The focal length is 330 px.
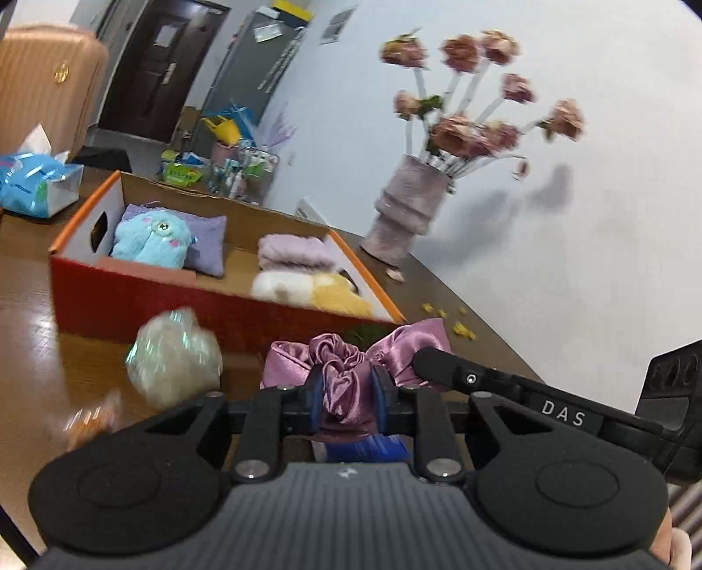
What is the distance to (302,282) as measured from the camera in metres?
0.355

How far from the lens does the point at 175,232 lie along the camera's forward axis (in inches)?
12.04

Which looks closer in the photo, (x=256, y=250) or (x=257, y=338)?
(x=257, y=338)

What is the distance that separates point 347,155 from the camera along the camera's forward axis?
1.387 meters

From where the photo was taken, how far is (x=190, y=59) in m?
3.136

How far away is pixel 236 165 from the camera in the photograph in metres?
2.017

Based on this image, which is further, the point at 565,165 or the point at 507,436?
the point at 565,165

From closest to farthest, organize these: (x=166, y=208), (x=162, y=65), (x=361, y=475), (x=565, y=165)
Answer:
(x=361, y=475), (x=166, y=208), (x=565, y=165), (x=162, y=65)

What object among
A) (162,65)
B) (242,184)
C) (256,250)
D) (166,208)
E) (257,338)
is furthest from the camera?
(162,65)

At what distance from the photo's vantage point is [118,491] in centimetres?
4.3

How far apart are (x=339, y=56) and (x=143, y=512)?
218.4 centimetres

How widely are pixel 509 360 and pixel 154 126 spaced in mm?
4763

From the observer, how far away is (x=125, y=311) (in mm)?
204

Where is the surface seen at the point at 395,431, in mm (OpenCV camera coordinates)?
(14, 42, 93)

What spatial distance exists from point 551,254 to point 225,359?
676mm

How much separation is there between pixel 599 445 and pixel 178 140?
4.438 metres

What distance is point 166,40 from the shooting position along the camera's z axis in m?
2.797

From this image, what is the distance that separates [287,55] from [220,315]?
308.1 centimetres

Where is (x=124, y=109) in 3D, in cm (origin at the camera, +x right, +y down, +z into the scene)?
(-299.2, -245.2, 308.5)

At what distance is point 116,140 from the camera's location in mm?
2951

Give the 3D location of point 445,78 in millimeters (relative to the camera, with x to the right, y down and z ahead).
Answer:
(341, -765, 948)

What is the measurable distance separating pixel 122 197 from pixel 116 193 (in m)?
0.025

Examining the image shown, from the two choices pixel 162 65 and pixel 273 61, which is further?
pixel 162 65
